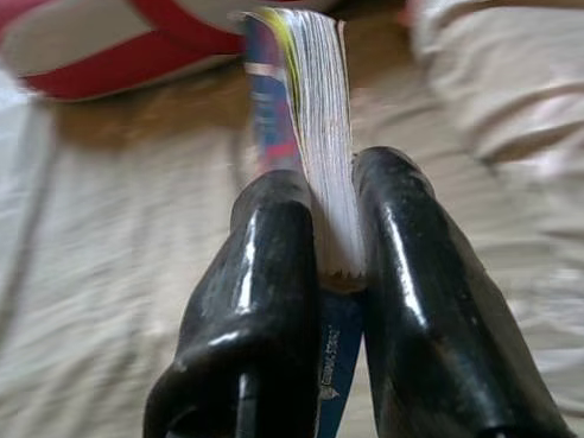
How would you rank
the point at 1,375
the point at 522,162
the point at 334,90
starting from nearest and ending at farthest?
1. the point at 334,90
2. the point at 522,162
3. the point at 1,375

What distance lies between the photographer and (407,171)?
80 mm

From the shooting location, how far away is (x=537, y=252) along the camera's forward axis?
1.305ft

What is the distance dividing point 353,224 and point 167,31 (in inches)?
24.85

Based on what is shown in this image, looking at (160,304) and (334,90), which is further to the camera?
(160,304)

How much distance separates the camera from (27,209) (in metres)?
0.65

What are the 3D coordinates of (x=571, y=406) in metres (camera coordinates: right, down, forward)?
(0.199, 0.134, 0.327)

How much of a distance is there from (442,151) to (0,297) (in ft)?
1.73

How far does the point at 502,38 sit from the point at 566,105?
0.12 m

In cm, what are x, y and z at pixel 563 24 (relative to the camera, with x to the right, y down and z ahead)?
(25.0, -18.0, 42.1)

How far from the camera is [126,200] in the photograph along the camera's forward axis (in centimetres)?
60.7

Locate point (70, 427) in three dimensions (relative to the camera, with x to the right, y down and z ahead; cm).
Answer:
(-19.9, 18.8, 43.7)

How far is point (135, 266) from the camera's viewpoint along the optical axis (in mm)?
534

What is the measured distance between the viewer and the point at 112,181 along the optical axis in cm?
63.8

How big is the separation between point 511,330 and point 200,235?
489 mm

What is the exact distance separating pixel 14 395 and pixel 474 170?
0.51m

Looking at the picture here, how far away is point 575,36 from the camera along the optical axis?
1.333ft

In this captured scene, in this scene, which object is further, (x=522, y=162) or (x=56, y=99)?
(x=56, y=99)

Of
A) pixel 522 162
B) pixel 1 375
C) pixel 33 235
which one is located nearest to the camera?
pixel 522 162

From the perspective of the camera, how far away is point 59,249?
0.58 metres

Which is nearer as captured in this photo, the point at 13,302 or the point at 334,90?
the point at 334,90

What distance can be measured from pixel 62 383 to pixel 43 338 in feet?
0.22

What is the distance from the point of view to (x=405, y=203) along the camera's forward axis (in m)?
0.07
